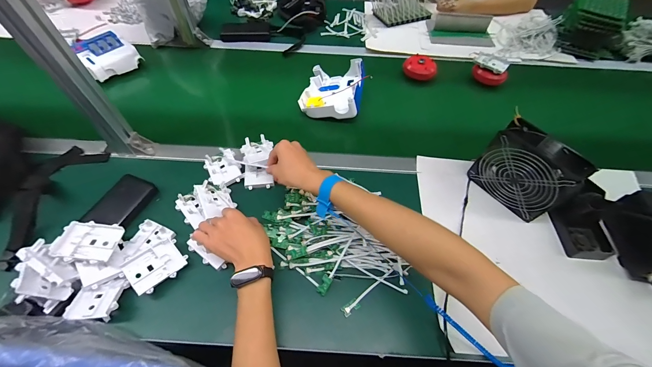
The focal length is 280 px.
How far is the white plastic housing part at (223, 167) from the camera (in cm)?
60.4
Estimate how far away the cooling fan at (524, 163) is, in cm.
53.8
